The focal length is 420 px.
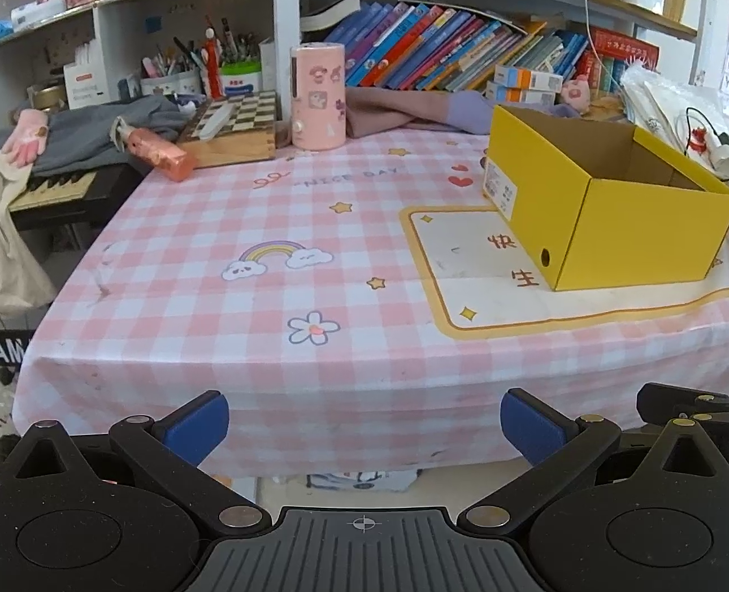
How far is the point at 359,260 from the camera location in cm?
39.9

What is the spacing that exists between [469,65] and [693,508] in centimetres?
90.7

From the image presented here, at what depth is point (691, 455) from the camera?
6.9 centimetres

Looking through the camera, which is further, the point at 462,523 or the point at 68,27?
the point at 68,27

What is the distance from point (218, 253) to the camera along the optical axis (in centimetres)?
40.5

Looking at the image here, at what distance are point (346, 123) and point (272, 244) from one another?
346mm

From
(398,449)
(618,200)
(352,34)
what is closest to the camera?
(618,200)

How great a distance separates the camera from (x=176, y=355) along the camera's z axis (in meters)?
0.300

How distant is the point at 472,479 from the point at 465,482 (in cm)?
2.1

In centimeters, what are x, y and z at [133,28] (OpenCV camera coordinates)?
(-55.6, -63.8, 75.0)

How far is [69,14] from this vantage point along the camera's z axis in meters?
0.581

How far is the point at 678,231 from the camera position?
1.103 feet

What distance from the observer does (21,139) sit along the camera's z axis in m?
0.547

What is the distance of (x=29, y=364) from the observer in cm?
28.8

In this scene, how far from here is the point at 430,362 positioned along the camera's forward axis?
0.309 metres

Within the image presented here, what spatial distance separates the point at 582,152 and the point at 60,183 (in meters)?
0.774

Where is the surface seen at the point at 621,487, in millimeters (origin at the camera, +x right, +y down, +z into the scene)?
(47, 35, 61)

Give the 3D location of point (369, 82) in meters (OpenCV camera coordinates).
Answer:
(0.011, -0.437, 0.789)

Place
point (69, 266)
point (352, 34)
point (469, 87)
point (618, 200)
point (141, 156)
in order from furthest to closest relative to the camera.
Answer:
point (69, 266) > point (469, 87) > point (352, 34) > point (141, 156) > point (618, 200)

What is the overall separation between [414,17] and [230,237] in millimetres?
617

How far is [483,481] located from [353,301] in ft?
2.657

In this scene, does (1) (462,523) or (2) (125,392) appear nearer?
(1) (462,523)

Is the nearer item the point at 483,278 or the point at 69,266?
the point at 483,278
